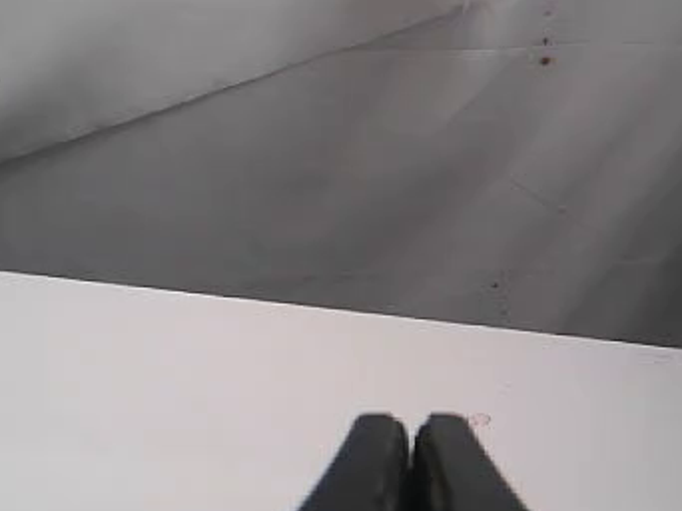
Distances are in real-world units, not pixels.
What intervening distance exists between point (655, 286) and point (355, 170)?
1.025 feet

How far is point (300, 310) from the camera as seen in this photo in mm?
692

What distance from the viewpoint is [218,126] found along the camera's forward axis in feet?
3.022

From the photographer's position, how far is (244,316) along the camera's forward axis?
2.228 ft

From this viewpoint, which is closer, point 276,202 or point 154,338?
point 154,338

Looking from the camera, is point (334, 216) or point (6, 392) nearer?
point (6, 392)

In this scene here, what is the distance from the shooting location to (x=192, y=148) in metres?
0.931

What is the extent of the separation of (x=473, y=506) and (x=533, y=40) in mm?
818

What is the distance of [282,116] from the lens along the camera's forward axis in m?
0.912

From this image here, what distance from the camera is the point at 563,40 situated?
0.862m

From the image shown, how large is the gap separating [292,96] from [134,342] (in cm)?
34.8

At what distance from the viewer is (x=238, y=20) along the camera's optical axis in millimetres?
880

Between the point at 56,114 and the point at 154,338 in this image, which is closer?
the point at 154,338

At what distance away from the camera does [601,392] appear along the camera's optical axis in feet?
2.015

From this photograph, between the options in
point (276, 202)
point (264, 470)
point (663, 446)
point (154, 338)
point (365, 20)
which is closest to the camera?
point (264, 470)

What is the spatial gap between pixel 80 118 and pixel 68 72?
0.140ft

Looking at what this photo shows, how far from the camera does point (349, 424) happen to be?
0.560 metres

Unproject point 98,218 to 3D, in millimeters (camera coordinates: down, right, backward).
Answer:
(-36, -233, -966)

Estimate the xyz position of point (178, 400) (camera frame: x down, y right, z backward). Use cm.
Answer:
(8.3, -9.3, -57.2)

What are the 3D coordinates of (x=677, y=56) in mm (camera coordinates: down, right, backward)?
(-175, 297, -857)

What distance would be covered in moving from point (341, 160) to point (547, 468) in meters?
0.457

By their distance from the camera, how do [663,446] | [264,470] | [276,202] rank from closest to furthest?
1. [264,470]
2. [663,446]
3. [276,202]

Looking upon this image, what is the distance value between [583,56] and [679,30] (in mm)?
84
